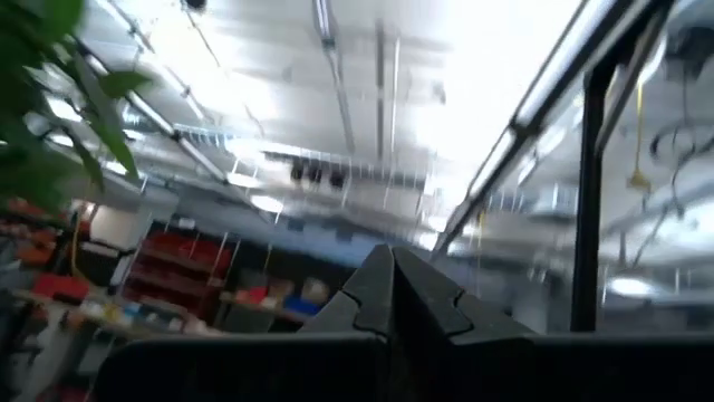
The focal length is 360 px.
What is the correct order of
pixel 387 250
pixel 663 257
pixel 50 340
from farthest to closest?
pixel 663 257 → pixel 50 340 → pixel 387 250

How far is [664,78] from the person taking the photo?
89.62 inches

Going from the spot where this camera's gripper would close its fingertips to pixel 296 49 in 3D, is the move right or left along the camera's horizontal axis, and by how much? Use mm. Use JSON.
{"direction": "left", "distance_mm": 496}

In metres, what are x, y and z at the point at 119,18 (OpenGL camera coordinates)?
(-1.830, 1.421, -2.728)

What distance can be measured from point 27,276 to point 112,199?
248.4 centimetres

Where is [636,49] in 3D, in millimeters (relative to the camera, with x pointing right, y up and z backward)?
(628, 352, -812)

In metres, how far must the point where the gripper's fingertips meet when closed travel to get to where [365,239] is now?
4.376

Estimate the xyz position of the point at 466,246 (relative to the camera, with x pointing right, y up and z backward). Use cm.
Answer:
(123.3, -47.6, -415.8)

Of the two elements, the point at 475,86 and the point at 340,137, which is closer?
the point at 475,86

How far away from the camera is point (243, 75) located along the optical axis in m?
3.065

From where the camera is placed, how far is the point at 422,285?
7.9 centimetres

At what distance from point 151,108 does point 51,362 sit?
2.336 metres

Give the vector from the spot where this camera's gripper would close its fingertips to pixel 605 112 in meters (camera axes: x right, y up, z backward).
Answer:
(0.575, 0.240, -0.744)

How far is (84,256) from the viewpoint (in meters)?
2.503

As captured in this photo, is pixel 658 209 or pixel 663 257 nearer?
pixel 658 209

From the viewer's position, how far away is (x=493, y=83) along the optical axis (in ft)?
8.380

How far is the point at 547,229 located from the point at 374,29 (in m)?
2.556

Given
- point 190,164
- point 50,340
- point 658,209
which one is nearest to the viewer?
point 50,340

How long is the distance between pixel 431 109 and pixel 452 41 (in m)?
0.604

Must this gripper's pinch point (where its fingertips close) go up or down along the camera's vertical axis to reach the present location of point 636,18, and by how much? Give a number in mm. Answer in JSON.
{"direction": "up", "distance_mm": 462}

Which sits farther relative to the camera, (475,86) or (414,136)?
(414,136)

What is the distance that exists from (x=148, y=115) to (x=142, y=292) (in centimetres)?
183.0

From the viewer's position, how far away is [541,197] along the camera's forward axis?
129.68 inches

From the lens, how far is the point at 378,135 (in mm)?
3288

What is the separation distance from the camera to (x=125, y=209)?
434.2 cm

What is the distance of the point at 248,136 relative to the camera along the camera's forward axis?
3.723 metres

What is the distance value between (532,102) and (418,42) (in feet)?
3.397
